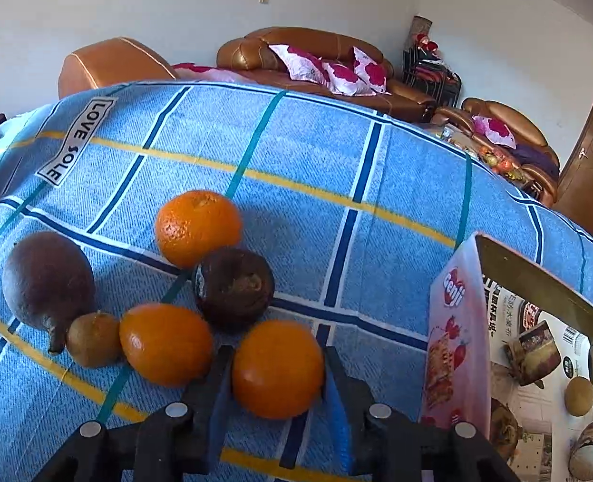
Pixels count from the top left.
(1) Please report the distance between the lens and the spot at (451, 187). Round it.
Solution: Estimated at 19 centimeters.
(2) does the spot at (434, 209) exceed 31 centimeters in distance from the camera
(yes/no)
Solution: No.
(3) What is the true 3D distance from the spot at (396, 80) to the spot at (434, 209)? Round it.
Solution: I get 358 centimeters.
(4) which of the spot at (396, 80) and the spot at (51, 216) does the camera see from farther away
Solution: That would be the spot at (396, 80).
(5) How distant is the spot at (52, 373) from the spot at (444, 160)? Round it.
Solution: Around 28 centimeters, point to point.
